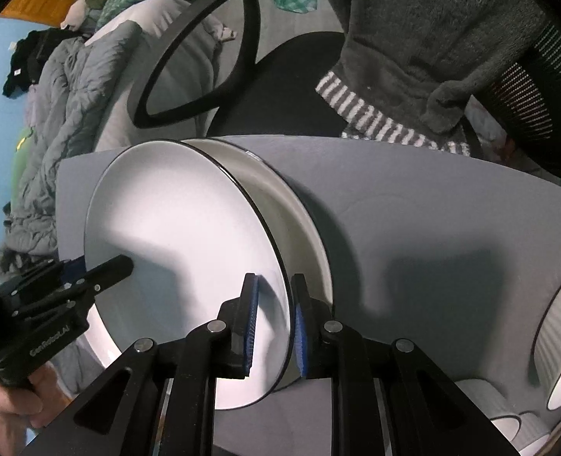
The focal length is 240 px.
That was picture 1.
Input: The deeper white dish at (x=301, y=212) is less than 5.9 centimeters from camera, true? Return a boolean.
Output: false
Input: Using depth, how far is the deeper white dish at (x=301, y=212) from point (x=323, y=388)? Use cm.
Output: 13.1 centimeters
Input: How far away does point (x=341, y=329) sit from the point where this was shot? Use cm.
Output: 7.5 centimeters
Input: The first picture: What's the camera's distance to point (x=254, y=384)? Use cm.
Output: 11.6 centimeters
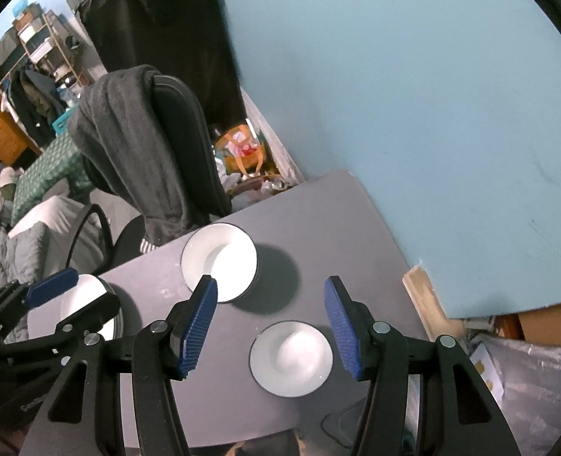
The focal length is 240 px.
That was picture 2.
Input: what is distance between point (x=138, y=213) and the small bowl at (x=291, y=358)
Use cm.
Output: 121.4 centimeters
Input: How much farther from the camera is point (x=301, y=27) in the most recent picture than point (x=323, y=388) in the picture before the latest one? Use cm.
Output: 14.5 centimeters
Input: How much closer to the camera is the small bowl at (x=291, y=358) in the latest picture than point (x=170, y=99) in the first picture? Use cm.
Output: 37.2 centimeters
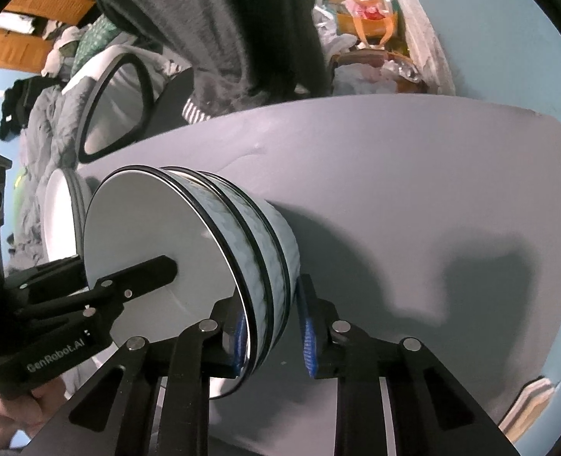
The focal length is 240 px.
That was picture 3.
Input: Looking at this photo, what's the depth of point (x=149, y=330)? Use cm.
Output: 12.4 centimeters
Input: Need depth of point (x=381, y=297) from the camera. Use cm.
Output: 13.6 centimeters
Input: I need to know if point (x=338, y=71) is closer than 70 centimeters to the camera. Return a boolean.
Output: true
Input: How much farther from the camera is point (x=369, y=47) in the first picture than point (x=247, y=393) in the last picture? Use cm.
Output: 5.7 centimeters
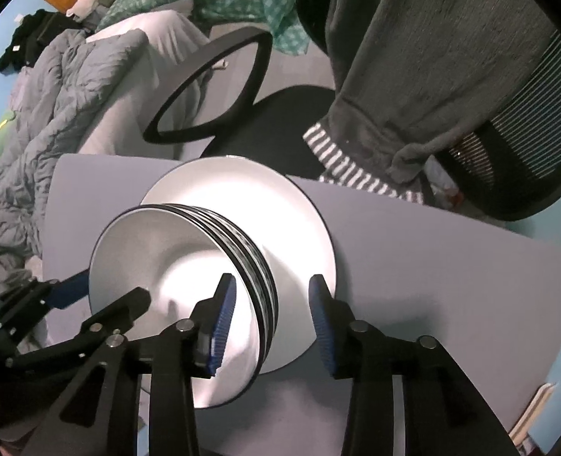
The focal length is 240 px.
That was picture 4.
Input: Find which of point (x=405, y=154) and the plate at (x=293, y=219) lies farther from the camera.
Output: point (x=405, y=154)
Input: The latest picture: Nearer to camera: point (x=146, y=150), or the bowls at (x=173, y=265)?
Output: the bowls at (x=173, y=265)
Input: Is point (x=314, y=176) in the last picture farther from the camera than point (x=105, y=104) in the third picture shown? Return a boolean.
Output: false
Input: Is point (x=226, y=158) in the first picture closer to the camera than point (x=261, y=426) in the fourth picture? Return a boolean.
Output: true
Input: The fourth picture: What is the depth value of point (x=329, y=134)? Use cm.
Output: 39.1 centimeters
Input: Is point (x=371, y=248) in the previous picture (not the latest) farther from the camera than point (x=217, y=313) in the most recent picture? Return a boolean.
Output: true
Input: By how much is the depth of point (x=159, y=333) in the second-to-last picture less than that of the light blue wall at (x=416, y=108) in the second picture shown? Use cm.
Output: 6.8 centimeters
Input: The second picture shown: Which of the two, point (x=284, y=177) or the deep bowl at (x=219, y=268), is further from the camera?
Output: point (x=284, y=177)
